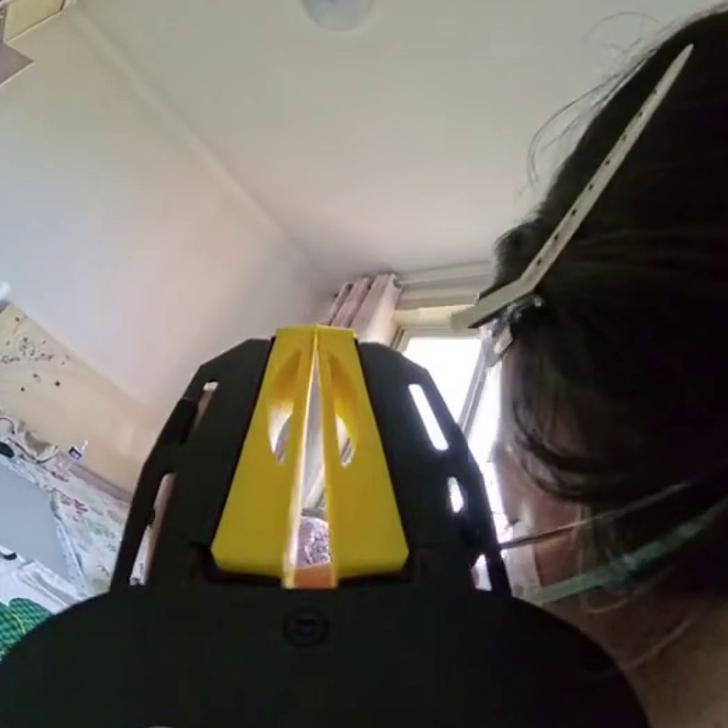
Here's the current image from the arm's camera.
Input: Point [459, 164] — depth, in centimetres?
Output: 208.9
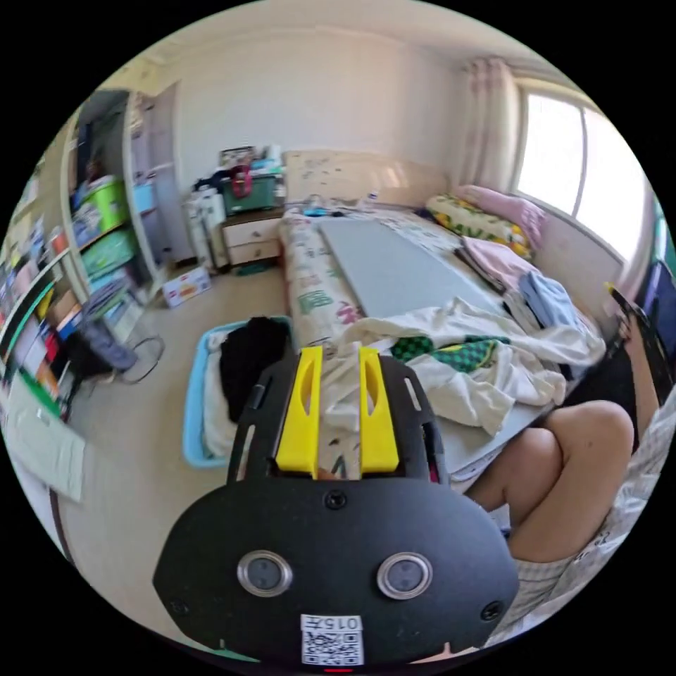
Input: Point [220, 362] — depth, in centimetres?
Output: 62.4
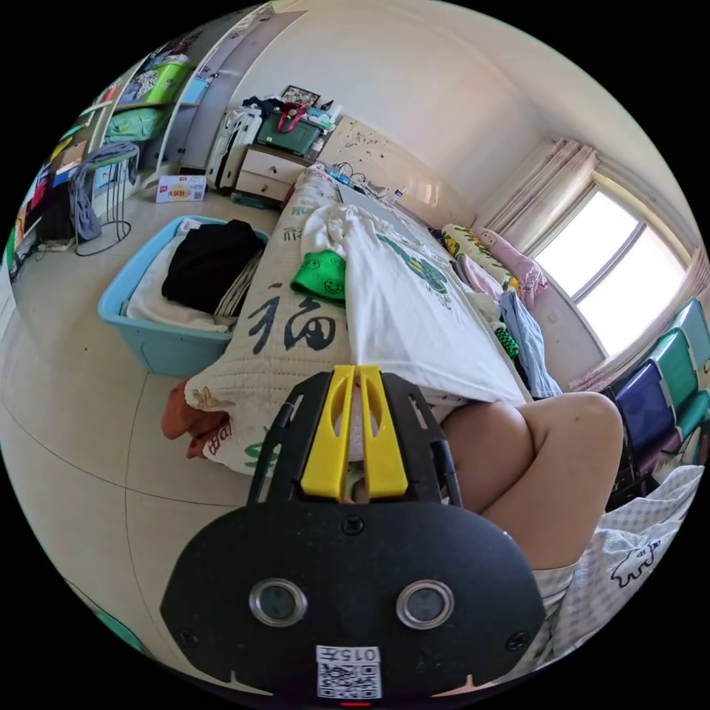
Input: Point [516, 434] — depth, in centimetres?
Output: 28.0
